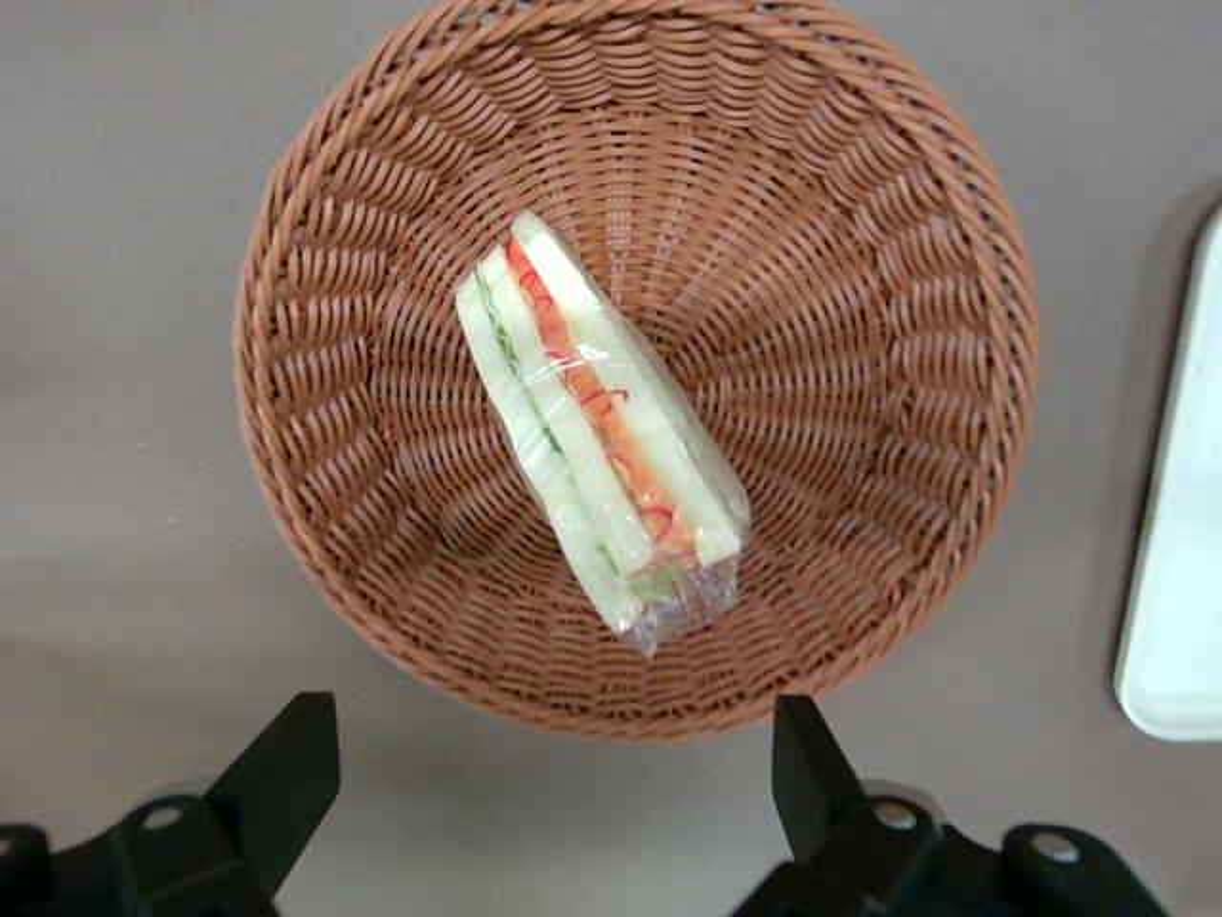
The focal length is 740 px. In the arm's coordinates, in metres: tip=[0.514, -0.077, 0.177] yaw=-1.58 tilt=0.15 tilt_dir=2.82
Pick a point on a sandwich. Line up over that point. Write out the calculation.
Sandwich: at (596, 453)
Going straight down, the gripper lands at: (582, 585)
Offset right in the image ≈ 0.003 m
Offset up in the image ≈ 0.034 m
Image right, in the arm's axes = (cos(yaw), sin(yaw)) = (cos(-1.58), sin(-1.58)) = (-0.009, -1.000)
Image up, in the arm's axes = (-sin(yaw), cos(yaw)) = (1.000, -0.009)
Move = offset right × image right + offset up × image up = 0.003 × (-0.009, -1.000) + 0.034 × (1.000, -0.009) = (0.034, -0.003) m
Target = tip + move = (0.514, -0.077) + (0.034, -0.003) = (0.548, -0.080) m
Length of the move = √(0.034² + (-0.003)²) = 0.034 m
Already lined up (within 0.02 m)? 0.034 ≥ 0.02, so no
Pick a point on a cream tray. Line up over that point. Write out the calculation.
Cream tray: at (1175, 572)
Going straight down, the gripper lands at: (582, 585)
Offset right in the image ≈ 0.267 m
Offset up in the image ≈ -0.056 m
Image right, in the arm's axes = (cos(yaw), sin(yaw)) = (cos(-1.58), sin(-1.58)) = (-0.009, -1.000)
Image up, in the arm's axes = (-sin(yaw), cos(yaw)) = (1.000, -0.009)
Move = offset right × image right + offset up × image up = 0.267 × (-0.009, -1.000) + (-0.056) × (1.000, -0.009) = (-0.058, -0.266) m
Target = tip + move = (0.514, -0.077) + (-0.058, -0.266) = (0.456, -0.343) m
Length of the move = √((-0.058)² + (-0.266)²) = 0.272 m
Already lined up (within 0.02 m)? 0.272 ≥ 0.02, so no
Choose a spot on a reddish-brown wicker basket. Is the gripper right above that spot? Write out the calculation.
Reddish-brown wicker basket: at (862, 230)
Going straight down, the gripper lands at: (582, 585)
Offset right in the image ≈ 0.102 m
Offset up in the image ≈ 0.099 m
Image right, in the arm's axes = (cos(yaw), sin(yaw)) = (cos(-1.58), sin(-1.58)) = (-0.009, -1.000)
Image up, in the arm's axes = (-sin(yaw), cos(yaw)) = (1.000, -0.009)
Move = offset right × image right + offset up × image up = 0.102 × (-0.009, -1.000) + 0.099 × (1.000, -0.009) = (0.098, -0.103) m
Target = tip + move = (0.514, -0.077) + (0.098, -0.103) = (0.612, -0.180) m
Length of the move = √(0.098² + (-0.103)²) = 0.142 m
Lined up (within 0.02 m)? 0.142 ≥ 0.02, so no
